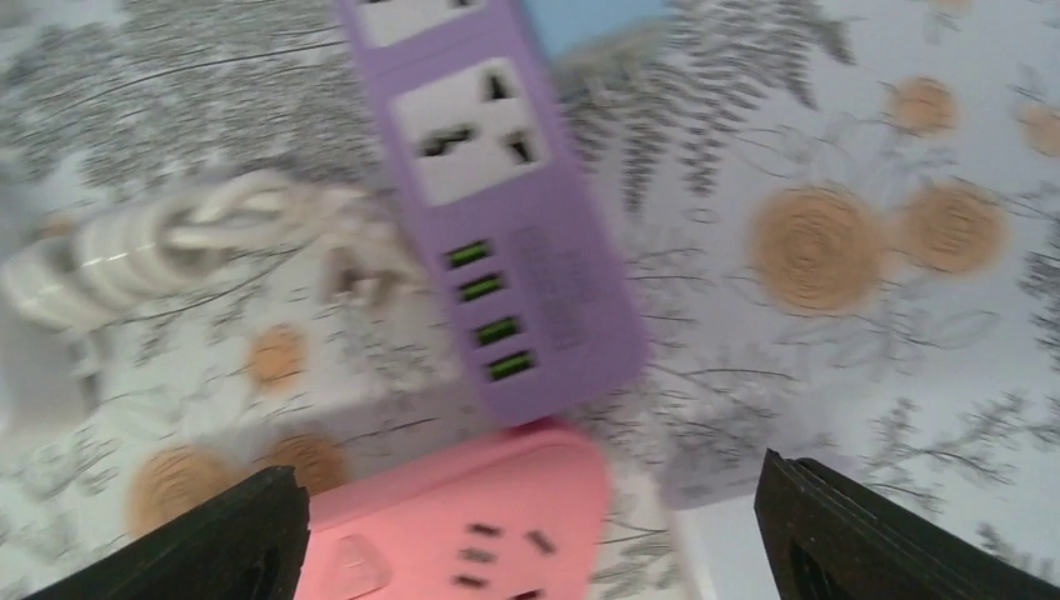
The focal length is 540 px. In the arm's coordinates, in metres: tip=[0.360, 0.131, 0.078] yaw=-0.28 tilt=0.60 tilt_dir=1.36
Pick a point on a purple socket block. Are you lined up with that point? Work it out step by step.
Purple socket block: at (531, 215)
Spot straight below the gripper: (552, 465)
Gap right in the picture ≈ -0.005 m
Gap up in the picture ≈ 0.063 m
Picture right, in the arm's axes = (cos(yaw), sin(yaw)) = (cos(-0.28), sin(-0.28)) = (0.961, -0.276)
Picture up, in the arm's axes = (-sin(yaw), cos(yaw)) = (0.276, 0.961)
Move = gap right × picture right + gap up × picture up = -0.005 × (0.961, -0.276) + 0.063 × (0.276, 0.961) = (0.013, 0.062) m
New position = tip + move = (0.360, 0.131) + (0.013, 0.062) = (0.373, 0.193) m
Distance to move = √(0.013² + 0.062²) = 0.063 m
Lined up (within 0.02 m)? 0.063 ≥ 0.02, so no
